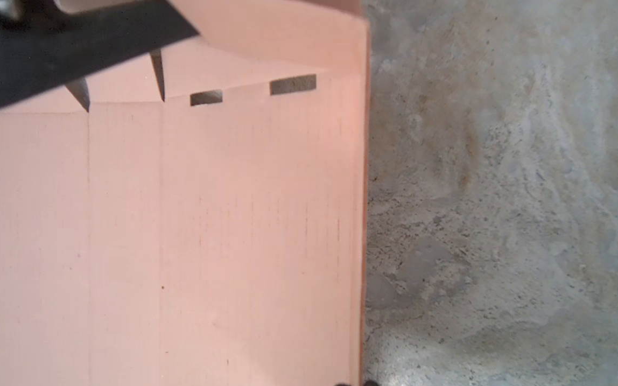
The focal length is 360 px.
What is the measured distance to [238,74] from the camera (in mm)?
137

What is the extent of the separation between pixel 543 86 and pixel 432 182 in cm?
5.5

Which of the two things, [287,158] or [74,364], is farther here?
[74,364]

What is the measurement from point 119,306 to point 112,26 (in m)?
0.12

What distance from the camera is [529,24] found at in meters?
0.13

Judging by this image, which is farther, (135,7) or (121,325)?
(121,325)

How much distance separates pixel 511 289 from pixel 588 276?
28 millimetres

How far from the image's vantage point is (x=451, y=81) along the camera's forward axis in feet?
0.46

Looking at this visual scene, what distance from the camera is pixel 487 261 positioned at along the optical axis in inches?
5.39

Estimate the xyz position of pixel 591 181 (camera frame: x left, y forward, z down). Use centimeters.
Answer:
(-10.8, 12.7, -0.4)

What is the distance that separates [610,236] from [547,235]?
0.02 metres

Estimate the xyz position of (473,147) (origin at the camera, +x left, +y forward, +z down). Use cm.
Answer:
(-6.6, 13.8, -1.7)

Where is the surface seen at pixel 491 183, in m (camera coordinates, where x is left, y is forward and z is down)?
(-0.073, 0.137, -0.003)

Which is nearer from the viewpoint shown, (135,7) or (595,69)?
(135,7)

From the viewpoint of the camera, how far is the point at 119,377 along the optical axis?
17.0 centimetres

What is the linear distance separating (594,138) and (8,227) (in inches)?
10.13

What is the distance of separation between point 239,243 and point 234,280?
0.01m

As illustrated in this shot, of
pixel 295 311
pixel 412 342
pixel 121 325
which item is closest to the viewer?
pixel 295 311

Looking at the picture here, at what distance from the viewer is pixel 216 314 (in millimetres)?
144

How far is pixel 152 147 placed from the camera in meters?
0.16

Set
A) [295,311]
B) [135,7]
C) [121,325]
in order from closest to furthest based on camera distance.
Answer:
[135,7] < [295,311] < [121,325]

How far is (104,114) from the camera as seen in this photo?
17.0 centimetres

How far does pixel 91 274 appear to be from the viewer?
174 mm
